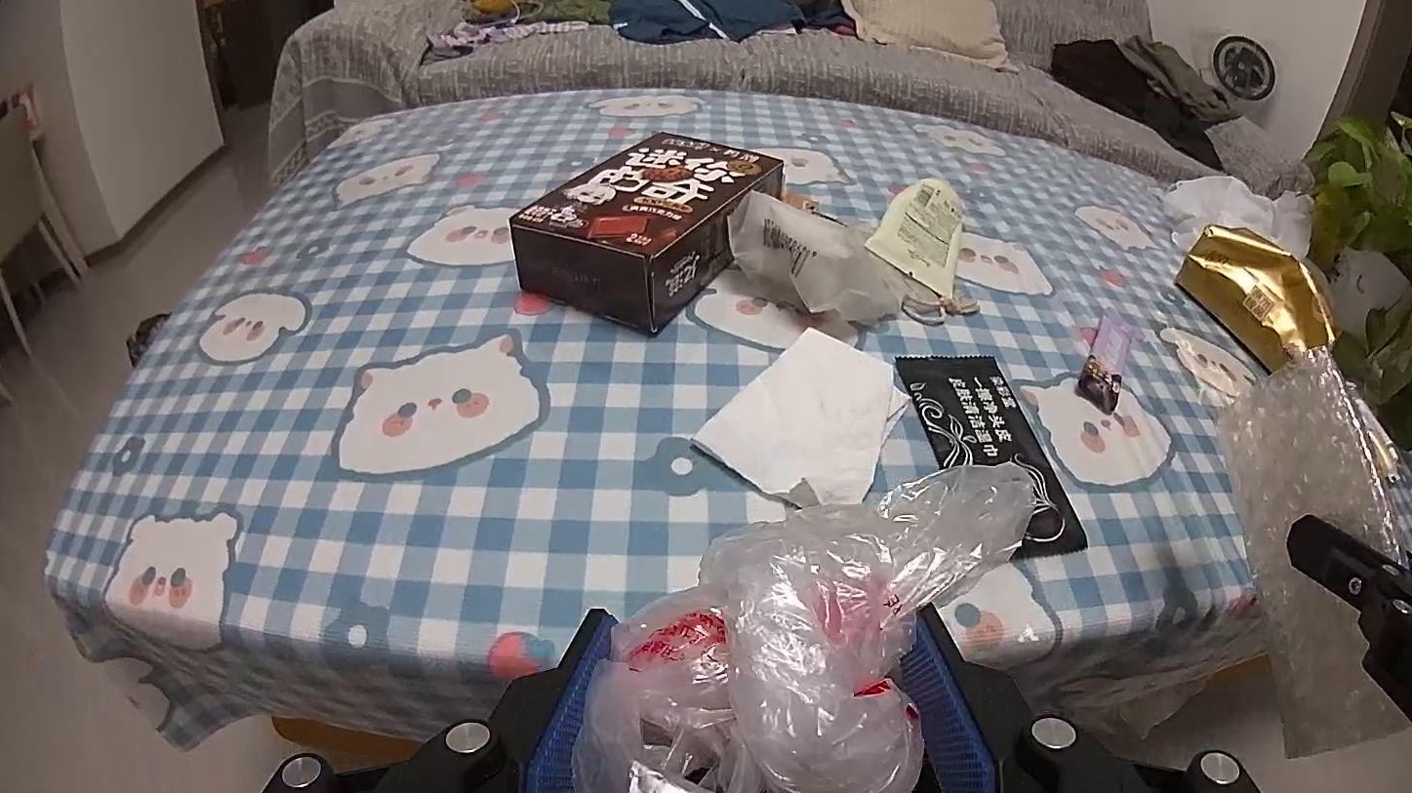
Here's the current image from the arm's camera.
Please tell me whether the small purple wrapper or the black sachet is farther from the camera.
small purple wrapper
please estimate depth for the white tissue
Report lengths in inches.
10
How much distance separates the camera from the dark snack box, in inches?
11
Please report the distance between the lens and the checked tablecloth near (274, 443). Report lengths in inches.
9
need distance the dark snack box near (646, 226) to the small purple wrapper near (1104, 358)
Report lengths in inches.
11
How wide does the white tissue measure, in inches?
3
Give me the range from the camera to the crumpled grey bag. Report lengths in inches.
11
